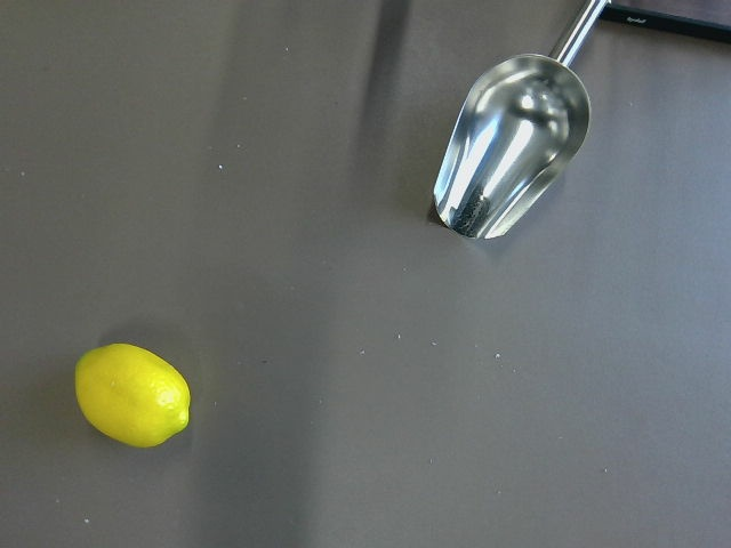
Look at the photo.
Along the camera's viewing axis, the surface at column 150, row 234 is forty-three centimetres out.
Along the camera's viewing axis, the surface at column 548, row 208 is forty-three centimetres out.
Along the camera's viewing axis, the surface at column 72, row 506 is forty-one centimetres out.
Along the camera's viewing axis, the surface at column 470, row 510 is forty centimetres out.
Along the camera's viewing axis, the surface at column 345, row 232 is forty-three centimetres out.
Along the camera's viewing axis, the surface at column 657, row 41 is forty-four centimetres out.
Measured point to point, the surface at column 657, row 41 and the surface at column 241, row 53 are thirty-five centimetres apart.
